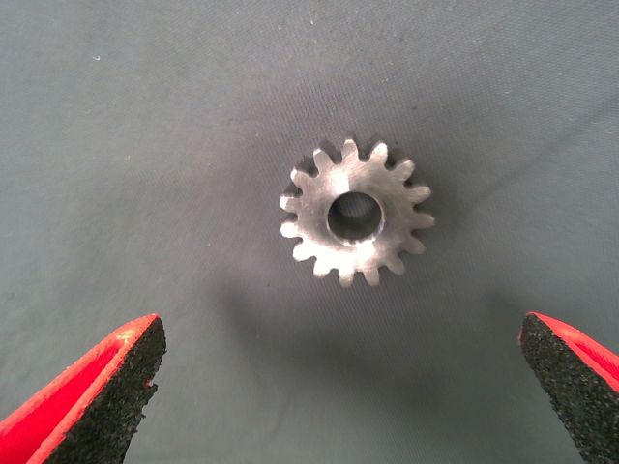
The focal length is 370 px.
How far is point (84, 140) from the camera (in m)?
0.125
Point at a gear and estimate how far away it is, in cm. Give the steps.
Position in the image: (346, 242)
Opposite edges: (354, 142), (359, 271)
Apparent span = √((359 - 354)² + (271 - 142)²) = 129 px
Actual span ≈ 3.7 cm
Depth = focal length · actual span / apparent span = 370 · 3.7 / 129 = 10.6 cm
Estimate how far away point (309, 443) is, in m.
0.167
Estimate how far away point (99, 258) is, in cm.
14.0
